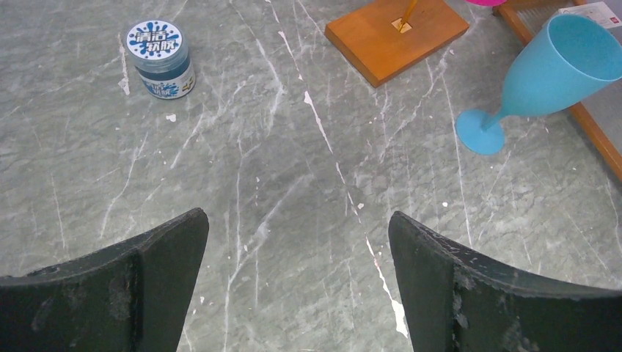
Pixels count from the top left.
Input: How wide does the hand have to open to take the small blue tin? I need it in cm. Digits only.
Output: 6.2
Input: Estimate how far from the lens the small blue tin is. I need it in cm. Digits only.
Output: 34.9
